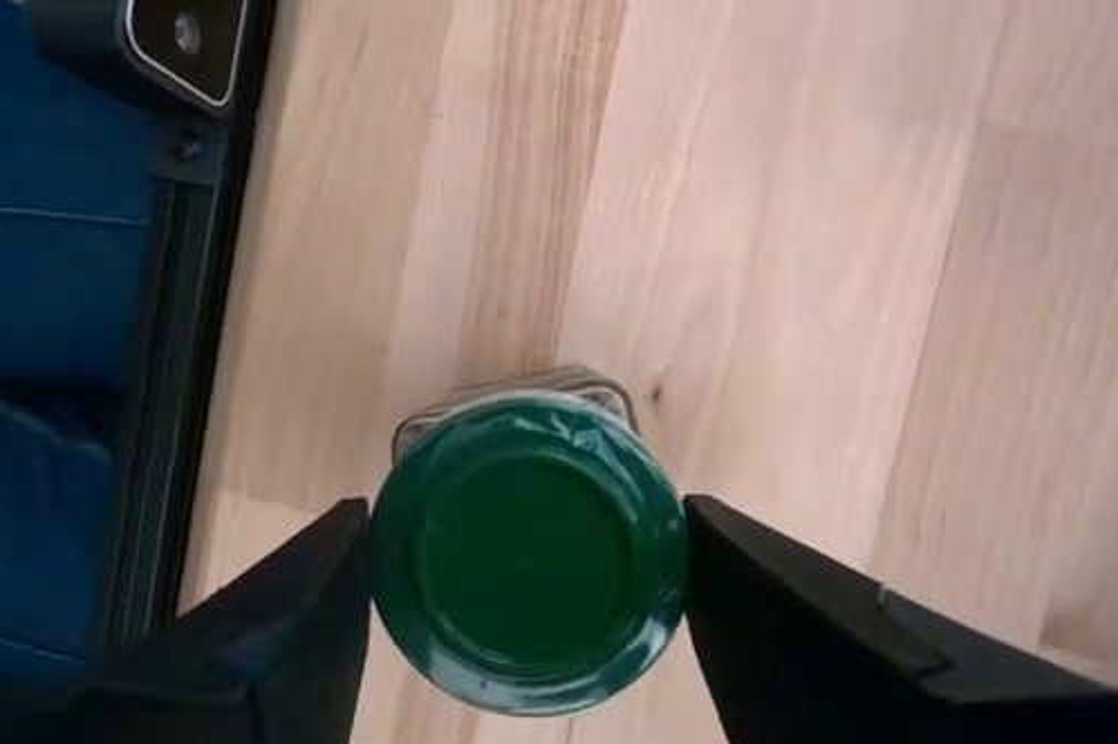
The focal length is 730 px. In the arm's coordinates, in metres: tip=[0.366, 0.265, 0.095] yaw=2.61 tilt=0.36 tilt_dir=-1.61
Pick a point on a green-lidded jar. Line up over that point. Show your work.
Green-lidded jar: at (529, 523)
Spot straight below the gripper: (532, 527)
Gap right in the picture ≈ 0.001 m
Gap up in the picture ≈ 0.004 m
Picture right, in the arm's axes = (cos(yaw), sin(yaw)) = (cos(2.61), sin(2.61)) = (-0.862, 0.507)
Picture up, in the arm's axes = (-sin(yaw), cos(yaw)) = (-0.507, -0.862)
Move = gap right × picture right + gap up × picture up = 0.001 × (-0.862, 0.507) + 0.004 × (-0.507, -0.862) = (-0.003, -0.003) m
New position = tip + move = (0.366, 0.265) + (-0.003, -0.003) = (0.363, 0.262) m
Length of the move = √((-0.003)² + (-0.003)²) = 0.004 m
Lined up before moving (within 0.02 m)? 0.004 < 0.02, so yes
